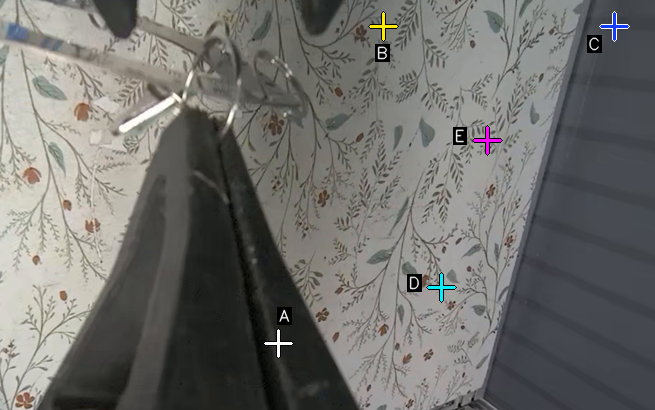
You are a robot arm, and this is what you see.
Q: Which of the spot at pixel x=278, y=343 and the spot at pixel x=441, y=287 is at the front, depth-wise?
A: The spot at pixel x=278, y=343.
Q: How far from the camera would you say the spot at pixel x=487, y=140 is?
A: Approximately 607 mm.
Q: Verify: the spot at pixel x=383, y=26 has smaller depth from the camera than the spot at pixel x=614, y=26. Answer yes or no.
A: Yes.
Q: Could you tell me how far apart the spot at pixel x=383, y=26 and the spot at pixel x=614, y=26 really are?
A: Approximately 326 mm.
